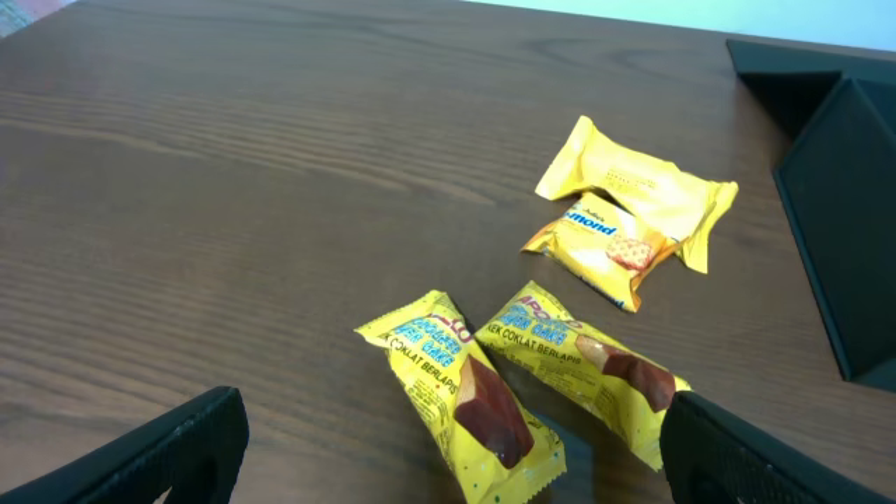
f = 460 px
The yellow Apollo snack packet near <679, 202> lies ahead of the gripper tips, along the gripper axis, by 19 cm.
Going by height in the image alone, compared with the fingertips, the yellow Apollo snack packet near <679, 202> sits higher.
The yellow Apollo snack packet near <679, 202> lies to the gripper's right.
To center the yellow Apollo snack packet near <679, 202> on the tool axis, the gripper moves 14 cm to the right and 2 cm down.
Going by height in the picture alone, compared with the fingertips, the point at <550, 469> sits lower.
